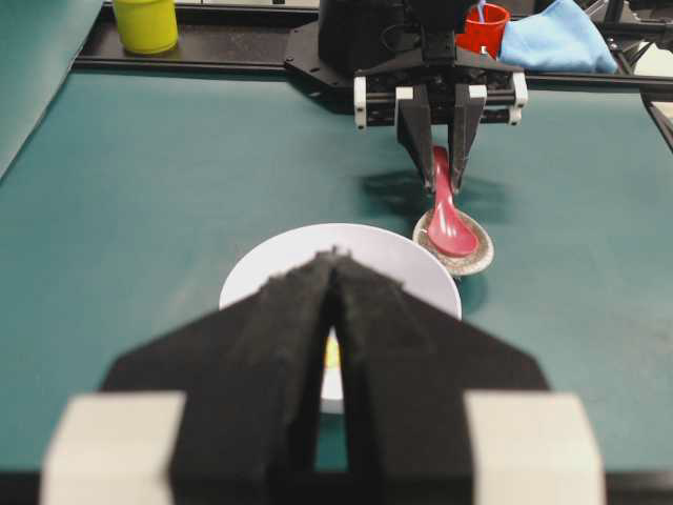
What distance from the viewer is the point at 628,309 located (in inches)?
19.65

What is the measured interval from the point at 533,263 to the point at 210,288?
25.7 centimetres

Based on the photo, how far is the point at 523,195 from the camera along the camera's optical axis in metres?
0.607

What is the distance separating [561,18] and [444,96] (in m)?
0.410

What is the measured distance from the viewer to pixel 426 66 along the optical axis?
51.9cm

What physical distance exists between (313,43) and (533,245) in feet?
1.264

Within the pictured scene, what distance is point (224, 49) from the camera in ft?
2.708

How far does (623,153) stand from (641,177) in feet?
0.136

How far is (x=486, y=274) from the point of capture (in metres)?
0.527

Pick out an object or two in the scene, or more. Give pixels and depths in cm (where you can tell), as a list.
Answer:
- yellow block (332, 352)
- yellow cup (145, 22): 78.2 cm
- blue cloth (557, 37): 82.1 cm
- red cup (488, 26): 76.9 cm

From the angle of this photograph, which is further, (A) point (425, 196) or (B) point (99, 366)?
(A) point (425, 196)

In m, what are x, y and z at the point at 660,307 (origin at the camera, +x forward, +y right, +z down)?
(0.502, 0.253, 0.045)

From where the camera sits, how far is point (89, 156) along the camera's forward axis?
2.123 ft

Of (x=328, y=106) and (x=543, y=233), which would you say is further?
(x=328, y=106)

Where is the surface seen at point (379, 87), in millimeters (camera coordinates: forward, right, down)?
(539, 44, -129)

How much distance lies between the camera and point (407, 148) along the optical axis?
52.3 centimetres

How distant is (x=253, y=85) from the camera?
2.493 ft
